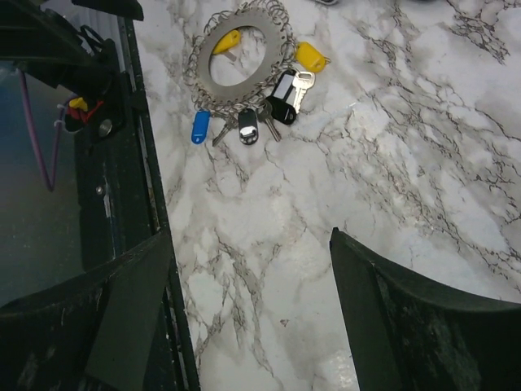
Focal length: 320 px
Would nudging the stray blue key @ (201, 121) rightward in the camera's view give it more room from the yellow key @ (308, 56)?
no
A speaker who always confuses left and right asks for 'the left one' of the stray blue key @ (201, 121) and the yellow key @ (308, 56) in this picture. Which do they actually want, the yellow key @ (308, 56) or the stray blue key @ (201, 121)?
the yellow key
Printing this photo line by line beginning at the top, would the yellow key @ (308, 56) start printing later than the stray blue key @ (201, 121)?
no
